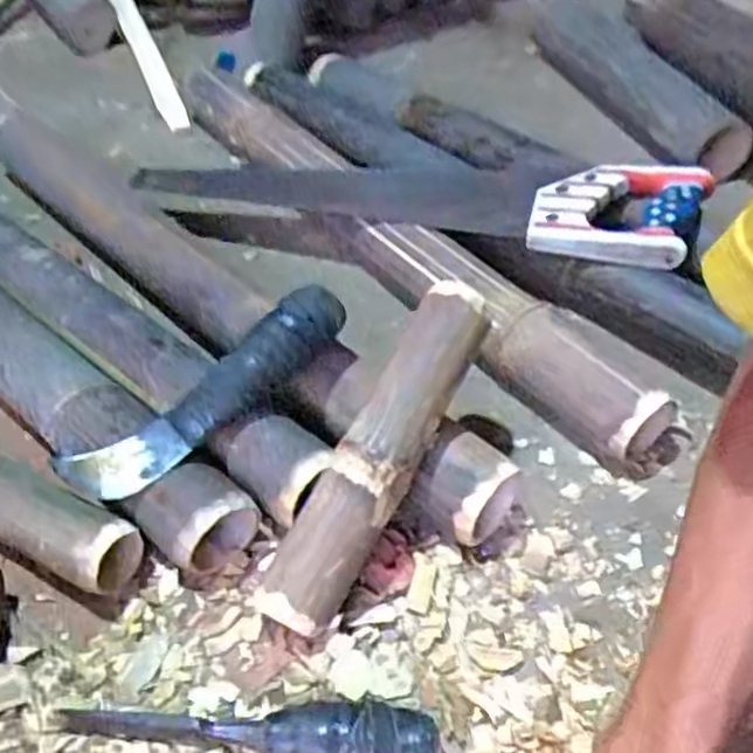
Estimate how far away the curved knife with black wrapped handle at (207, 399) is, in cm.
50.9
